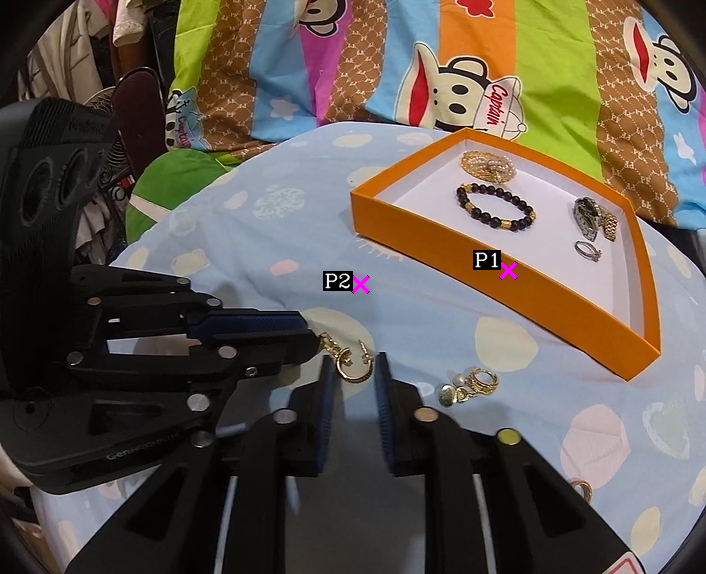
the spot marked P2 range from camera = 16.0 cm
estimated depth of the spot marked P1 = 12.0 cm
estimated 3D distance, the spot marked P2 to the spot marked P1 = 8.3 cm
